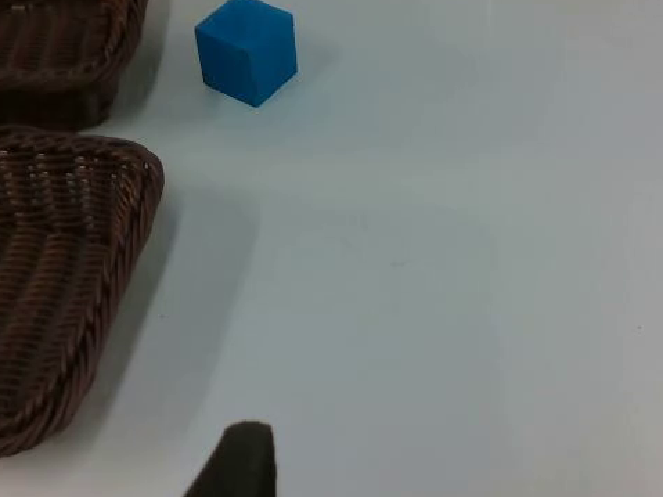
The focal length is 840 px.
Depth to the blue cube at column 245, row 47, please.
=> About 0.551 meters from the camera.
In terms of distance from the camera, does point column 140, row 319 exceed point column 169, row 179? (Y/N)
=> N
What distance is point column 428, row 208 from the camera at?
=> It's 0.519 meters away.
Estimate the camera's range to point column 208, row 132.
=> Approximately 0.571 meters.
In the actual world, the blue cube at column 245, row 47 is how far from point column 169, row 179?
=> Roughly 0.100 meters in a straight line.
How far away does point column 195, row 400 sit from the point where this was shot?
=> Looks like 0.437 meters.
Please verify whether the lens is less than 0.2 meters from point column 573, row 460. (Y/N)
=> N
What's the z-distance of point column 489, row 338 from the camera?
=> Roughly 0.456 meters from the viewpoint.
